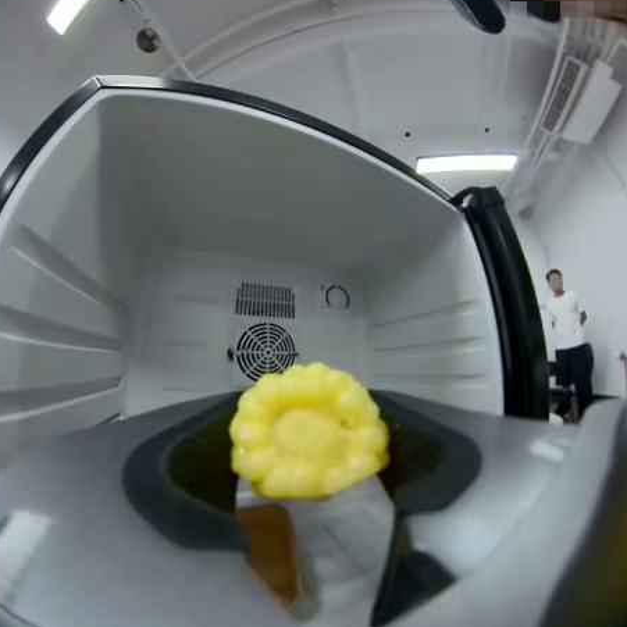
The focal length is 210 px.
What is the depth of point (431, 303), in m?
0.246
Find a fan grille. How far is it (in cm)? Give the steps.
Position in the image: (264, 349)
Edge pixels: (238, 362), (290, 336)
Size in pixels = √((290 - 238)² + (362 - 336)²) = 58 px
Physical size ≈ 8.2 cm
Depth = focal length × physical size / size in pixels = 210 × 8.2 / 58 = 29.7 cm
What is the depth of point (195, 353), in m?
0.251
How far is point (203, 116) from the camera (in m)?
0.116
